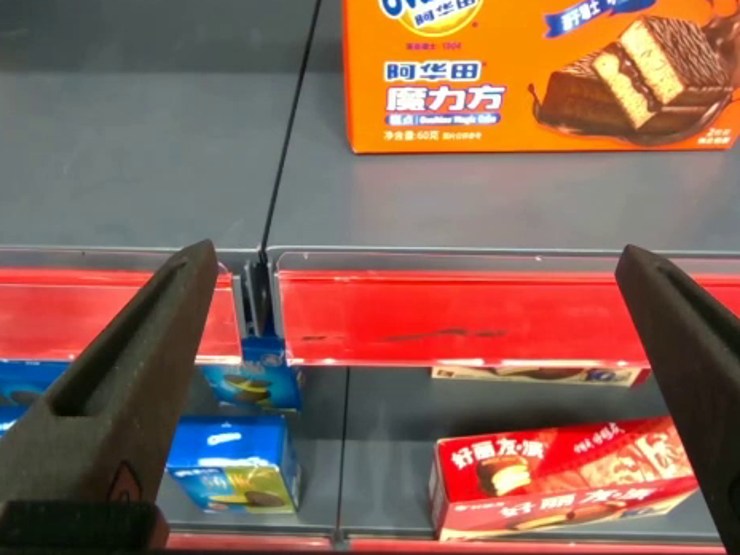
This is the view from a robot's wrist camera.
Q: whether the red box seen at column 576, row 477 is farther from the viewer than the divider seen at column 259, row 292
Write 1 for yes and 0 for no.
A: 1
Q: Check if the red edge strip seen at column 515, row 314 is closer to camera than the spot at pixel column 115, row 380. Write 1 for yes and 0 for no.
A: 0
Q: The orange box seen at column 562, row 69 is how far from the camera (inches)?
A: 8.2 in
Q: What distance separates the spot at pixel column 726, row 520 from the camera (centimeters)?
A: 8.3 cm
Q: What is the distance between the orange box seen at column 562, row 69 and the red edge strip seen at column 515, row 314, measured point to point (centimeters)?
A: 10.2 cm
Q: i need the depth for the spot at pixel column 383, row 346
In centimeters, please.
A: 21.5 cm
